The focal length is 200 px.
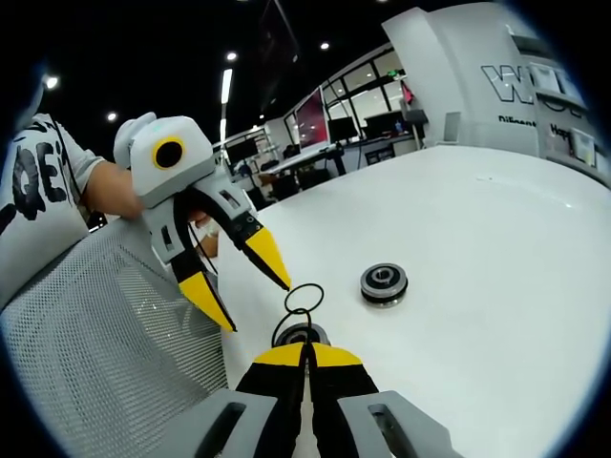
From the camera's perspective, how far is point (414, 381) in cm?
9.4

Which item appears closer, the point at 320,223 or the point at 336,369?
the point at 336,369

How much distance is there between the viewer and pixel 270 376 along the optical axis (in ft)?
0.22

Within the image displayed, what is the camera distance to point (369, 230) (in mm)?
287

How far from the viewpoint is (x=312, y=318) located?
177 mm

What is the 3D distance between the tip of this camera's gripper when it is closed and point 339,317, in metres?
0.05

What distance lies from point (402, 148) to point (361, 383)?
2.58m

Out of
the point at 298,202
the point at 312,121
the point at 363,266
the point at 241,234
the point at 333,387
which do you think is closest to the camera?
the point at 333,387

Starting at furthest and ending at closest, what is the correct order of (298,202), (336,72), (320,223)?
(336,72) > (298,202) > (320,223)

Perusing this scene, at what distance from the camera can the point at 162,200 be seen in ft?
0.47

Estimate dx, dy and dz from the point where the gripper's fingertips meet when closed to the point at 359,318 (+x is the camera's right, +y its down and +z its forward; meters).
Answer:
(0.040, 0.002, 0.034)

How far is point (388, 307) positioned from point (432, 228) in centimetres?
14.6

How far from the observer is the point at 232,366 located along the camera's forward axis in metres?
0.15

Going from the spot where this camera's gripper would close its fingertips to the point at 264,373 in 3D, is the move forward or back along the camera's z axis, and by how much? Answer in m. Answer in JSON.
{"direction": "back", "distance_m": 0.057}

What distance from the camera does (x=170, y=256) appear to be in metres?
0.12

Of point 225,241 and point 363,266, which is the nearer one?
point 363,266

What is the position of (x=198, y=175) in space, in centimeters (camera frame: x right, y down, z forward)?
(-9.9, -6.2, 15.5)

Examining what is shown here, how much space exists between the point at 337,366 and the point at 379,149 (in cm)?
233.1

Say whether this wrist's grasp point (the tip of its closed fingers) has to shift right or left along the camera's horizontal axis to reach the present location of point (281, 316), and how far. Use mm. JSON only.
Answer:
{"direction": "left", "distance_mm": 31}

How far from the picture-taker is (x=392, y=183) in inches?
17.75

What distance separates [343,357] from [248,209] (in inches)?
4.99

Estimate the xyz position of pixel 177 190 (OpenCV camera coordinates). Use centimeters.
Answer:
(-11.7, -4.8, 14.8)

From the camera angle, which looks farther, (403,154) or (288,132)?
(288,132)

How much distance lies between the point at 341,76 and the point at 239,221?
15.939 feet

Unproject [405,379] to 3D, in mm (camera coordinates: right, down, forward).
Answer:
(64, 89, 99)

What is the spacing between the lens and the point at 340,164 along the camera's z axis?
838 millimetres

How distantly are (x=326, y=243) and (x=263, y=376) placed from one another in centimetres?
23.5
